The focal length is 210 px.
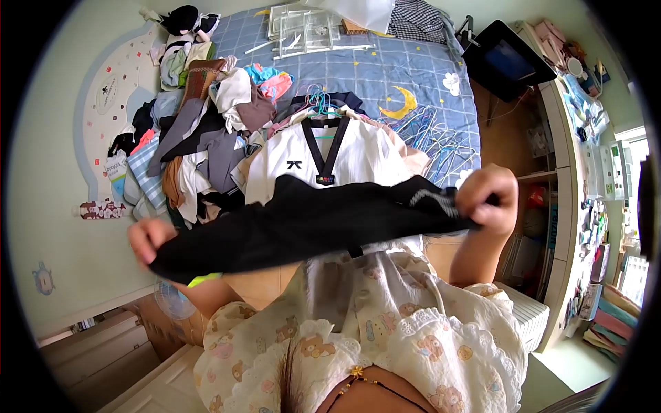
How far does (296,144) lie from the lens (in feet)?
2.708

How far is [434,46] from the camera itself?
0.844 meters

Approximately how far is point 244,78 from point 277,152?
17.18 inches

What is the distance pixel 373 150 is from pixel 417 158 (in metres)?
0.211

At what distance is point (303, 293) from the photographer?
0.295m

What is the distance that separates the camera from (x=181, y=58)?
890 mm

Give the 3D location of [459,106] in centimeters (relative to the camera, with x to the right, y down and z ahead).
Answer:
(67.3, -52.7, 85.9)

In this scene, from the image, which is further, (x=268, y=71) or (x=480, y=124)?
(x=480, y=124)

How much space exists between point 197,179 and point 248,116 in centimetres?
37.6

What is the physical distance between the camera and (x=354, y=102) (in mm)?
867

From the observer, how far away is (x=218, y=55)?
0.972 metres

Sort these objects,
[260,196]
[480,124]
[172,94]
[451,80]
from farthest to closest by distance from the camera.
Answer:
1. [480,124]
2. [172,94]
3. [451,80]
4. [260,196]

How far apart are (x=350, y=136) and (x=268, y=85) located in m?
0.502

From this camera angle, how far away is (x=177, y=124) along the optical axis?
2.870ft

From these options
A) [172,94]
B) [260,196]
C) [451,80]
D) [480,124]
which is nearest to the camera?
[260,196]

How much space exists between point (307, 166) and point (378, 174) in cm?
28.3

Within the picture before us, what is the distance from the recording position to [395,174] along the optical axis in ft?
2.537

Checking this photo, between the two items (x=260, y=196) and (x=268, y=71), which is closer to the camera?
(x=260, y=196)

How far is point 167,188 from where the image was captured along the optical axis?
2.732 feet

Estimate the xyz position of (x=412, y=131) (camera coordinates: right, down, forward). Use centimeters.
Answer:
(37.3, -34.7, 86.9)

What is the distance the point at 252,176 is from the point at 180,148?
1.603 ft

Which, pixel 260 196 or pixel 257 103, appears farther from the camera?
pixel 257 103

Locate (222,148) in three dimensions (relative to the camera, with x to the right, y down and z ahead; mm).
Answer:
(-497, -272, 855)
